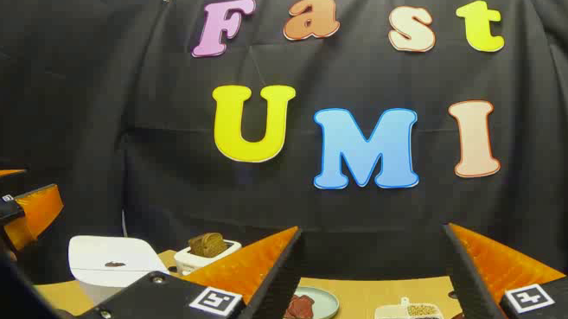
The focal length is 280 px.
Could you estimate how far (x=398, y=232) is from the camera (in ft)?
2.707

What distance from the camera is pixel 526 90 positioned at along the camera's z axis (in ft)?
2.221

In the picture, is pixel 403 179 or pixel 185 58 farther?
pixel 185 58

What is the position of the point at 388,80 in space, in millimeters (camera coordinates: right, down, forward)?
(356, -308, 871)

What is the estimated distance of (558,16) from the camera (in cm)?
52.1

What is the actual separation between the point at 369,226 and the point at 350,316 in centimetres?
36.9

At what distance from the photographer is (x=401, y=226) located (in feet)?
2.702

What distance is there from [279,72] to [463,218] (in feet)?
2.880

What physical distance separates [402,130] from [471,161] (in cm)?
26.5

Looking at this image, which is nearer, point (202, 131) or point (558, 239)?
point (558, 239)

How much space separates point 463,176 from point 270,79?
0.791 meters

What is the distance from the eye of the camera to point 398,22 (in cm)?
87.2

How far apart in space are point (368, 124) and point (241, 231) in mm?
632

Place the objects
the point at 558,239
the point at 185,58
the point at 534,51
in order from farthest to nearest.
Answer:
1. the point at 185,58
2. the point at 534,51
3. the point at 558,239

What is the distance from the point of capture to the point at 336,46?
941 millimetres

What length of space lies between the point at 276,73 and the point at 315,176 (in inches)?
17.85

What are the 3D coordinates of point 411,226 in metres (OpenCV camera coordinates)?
(0.393, 0.261, 0.812)

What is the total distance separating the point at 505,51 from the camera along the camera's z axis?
724 mm

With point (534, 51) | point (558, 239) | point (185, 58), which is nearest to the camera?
point (558, 239)

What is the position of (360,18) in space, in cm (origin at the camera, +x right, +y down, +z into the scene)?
(27.0, -62.4, 92.6)

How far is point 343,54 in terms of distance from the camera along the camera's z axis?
0.930m

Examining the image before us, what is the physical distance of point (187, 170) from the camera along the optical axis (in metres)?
1.036
